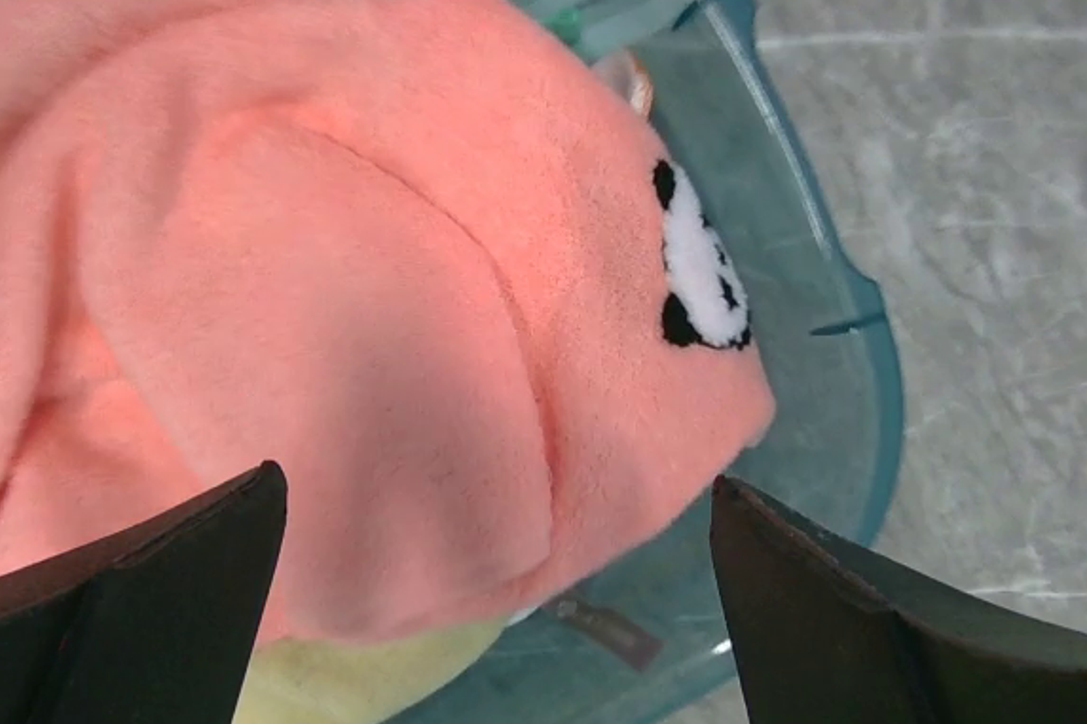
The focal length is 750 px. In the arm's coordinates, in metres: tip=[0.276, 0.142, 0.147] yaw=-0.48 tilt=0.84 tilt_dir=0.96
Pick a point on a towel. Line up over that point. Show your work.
Towel: pixel (296, 207)
Spot straight below the gripper: (478, 460)
Offset right in the picture ≈ -0.047 m
Offset up in the picture ≈ 0.065 m
Picture right, in the arm's axes = (cos(yaw), sin(yaw)) = (cos(-0.48), sin(-0.48)) = (0.887, -0.462)
Picture up, in the arm's axes = (-sin(yaw), cos(yaw)) = (0.462, 0.887)
Move = offset right × picture right + offset up × picture up = -0.047 × (0.887, -0.462) + 0.065 × (0.462, 0.887) = (-0.012, 0.079) m
Target = tip + move = (0.276, 0.142) + (-0.012, 0.079) = (0.264, 0.221) m
Distance to move = √((-0.012)² + 0.079²) = 0.080 m
Lined up before the move (within 0.02 m)? 0.080 ≥ 0.02, so no
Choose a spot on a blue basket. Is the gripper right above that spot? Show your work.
Blue basket: pixel (547, 700)
Spot straight below the gripper: (478, 460)
Offset right in the picture ≈ 0.036 m
Offset up in the picture ≈ -0.110 m
Picture right, in the arm's axes = (cos(yaw), sin(yaw)) = (cos(-0.48), sin(-0.48)) = (0.887, -0.462)
Picture up, in the arm's axes = (-sin(yaw), cos(yaw)) = (0.462, 0.887)
Move = offset right × picture right + offset up × picture up = 0.036 × (0.887, -0.462) + (-0.110) × (0.462, 0.887) = (-0.019, -0.114) m
Target = tip + move = (0.276, 0.142) + (-0.019, -0.114) = (0.257, 0.028) m
Distance to move = √((-0.019)² + (-0.114)²) = 0.116 m
Lined up (within 0.02 m)? 0.116 ≥ 0.02, so no
